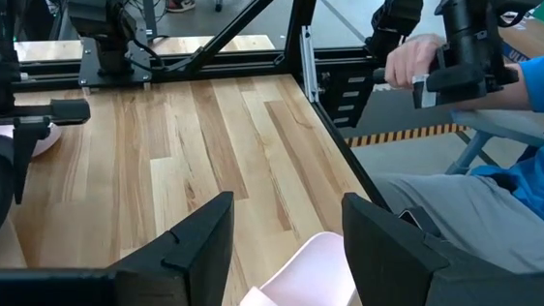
### The spot at (x=254, y=169) vs the spot at (x=316, y=90), which is nearer the lens?
spot at (x=254, y=169)

### The spot at (x=265, y=106) vs the spot at (x=378, y=157), which is nearer the lens?
spot at (x=265, y=106)

### The spot at (x=364, y=279) vs the spot at (x=306, y=195), which is nearer the lens?
spot at (x=364, y=279)

### How far is the spot at (x=306, y=195) from the spot at (x=126, y=13)? I need it in m. No need to be exact. Digits only.
0.43

### what's the real distance the spot at (x=316, y=90) to the spot at (x=378, y=157)
I need it in m. No need to be exact. Digits only.
1.35

### If I'm looking through this camera, how far away is the spot at (x=126, y=13)? I need it in m. No need to be exact. Digits only.
0.52

### Next, the distance between the spot at (x=265, y=106) and the spot at (x=364, y=279). I need it in m. No need to be exact. Digits only.
0.56

